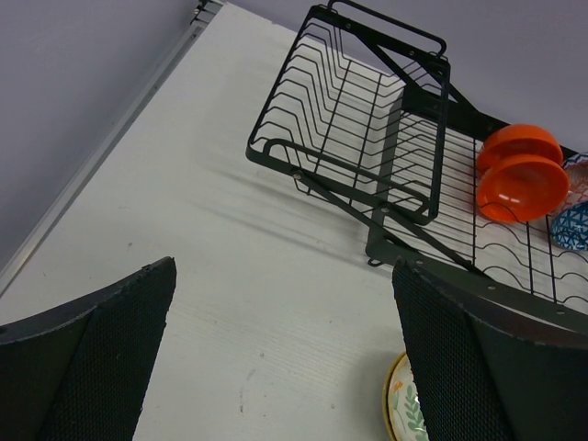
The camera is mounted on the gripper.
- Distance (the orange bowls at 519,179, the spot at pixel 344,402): 0.392 metres
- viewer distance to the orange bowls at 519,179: 0.511 metres
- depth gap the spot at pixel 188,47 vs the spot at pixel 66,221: 0.174 metres
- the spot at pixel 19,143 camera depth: 0.371 metres
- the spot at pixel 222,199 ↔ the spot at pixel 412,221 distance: 0.233 metres
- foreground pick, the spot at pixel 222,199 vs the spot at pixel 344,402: the spot at pixel 344,402
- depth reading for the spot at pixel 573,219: 0.504 metres
